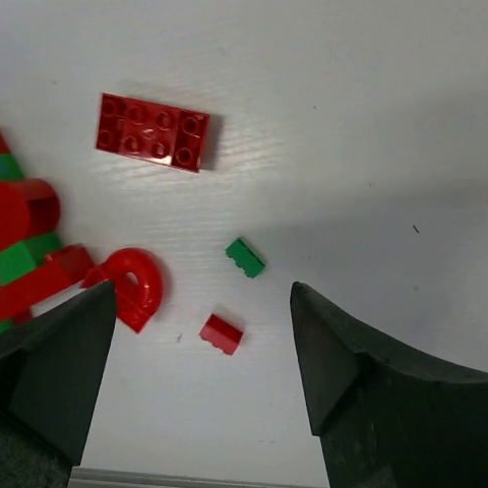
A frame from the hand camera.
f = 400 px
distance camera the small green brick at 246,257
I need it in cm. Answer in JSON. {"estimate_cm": 23.2}
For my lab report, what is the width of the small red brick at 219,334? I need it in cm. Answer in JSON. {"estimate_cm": 1.6}
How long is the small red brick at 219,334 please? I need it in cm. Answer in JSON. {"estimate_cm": 2.4}
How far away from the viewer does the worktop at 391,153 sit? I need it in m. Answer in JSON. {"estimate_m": 0.208}
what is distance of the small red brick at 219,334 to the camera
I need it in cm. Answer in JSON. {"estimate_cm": 24.0}
